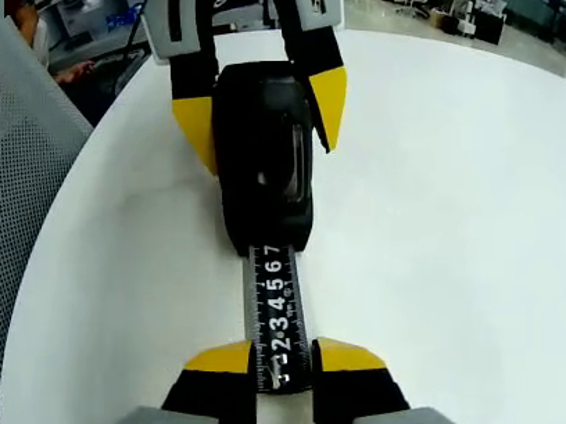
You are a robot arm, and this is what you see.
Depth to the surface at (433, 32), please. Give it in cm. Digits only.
321.6
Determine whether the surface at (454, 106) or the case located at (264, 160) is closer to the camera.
case located at (264, 160)
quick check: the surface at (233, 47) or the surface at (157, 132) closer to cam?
surface at (157, 132)
